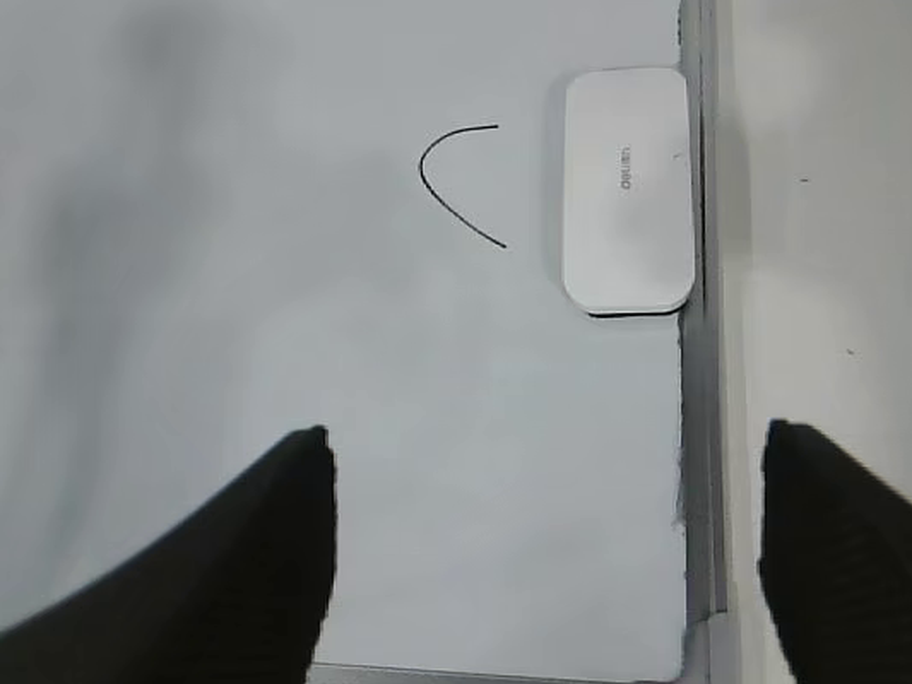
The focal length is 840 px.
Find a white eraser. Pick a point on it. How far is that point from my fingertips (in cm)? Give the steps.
Where the fingertips would meet: at (543, 480), depth ~ 12.1 cm
White eraser: at (628, 236), depth ~ 38.6 cm
Forward = object depth - fingertip depth = 38.6 - 12.1 = 26.5 cm
Right of the fingertips ~ 3.7 cm
Down from the fingertips ~ -5.6 cm
Straight-line distance = sqrt(forward**2 + right**2 + down**2) = sqrt(26.5**2 + 3.7**2 + (-5.6)**2) = 27.3 cm
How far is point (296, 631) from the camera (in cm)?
10.4
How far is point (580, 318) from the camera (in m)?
0.402
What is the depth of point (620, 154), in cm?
40.0
